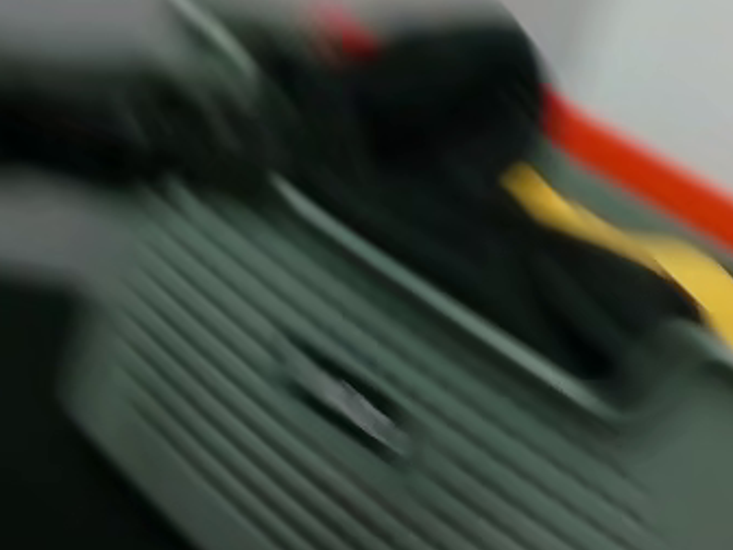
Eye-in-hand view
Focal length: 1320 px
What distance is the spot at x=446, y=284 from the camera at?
Approx. 17.9 inches.
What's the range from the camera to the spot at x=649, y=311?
Approx. 16.3 inches.
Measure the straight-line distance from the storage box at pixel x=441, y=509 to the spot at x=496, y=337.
Approx. 2.7 inches.
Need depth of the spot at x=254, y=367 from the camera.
Approx. 20.0 inches.
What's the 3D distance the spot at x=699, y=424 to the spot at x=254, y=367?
Approx. 7.0 inches.
